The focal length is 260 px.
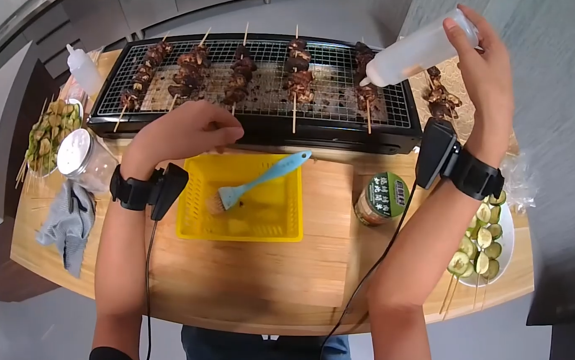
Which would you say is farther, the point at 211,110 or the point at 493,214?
the point at 493,214

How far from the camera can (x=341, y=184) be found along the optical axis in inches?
15.08

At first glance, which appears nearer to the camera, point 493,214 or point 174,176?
point 174,176

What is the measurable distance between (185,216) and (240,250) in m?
0.089

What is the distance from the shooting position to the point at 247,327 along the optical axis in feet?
1.062

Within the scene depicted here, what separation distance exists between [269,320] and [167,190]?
0.221 meters

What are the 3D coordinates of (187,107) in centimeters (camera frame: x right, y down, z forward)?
(-11.0, -7.9, 26.0)

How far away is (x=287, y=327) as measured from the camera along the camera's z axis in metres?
0.325

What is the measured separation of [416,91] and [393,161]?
6.52 inches

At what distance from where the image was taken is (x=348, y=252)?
0.356m

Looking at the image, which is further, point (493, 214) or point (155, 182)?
point (493, 214)

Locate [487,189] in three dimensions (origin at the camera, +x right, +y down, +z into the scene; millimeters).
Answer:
(183, 9, 183)

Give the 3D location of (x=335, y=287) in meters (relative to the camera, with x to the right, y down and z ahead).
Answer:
(0.064, 0.147, 0.327)

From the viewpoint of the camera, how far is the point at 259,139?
16.83 inches

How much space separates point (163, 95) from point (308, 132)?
29.9cm

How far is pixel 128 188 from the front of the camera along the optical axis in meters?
0.228

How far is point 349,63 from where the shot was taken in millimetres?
429

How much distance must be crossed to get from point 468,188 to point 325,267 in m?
0.218

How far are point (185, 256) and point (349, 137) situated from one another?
0.320 metres

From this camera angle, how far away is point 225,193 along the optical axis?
0.348 meters

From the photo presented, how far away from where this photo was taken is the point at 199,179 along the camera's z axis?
37.1 centimetres
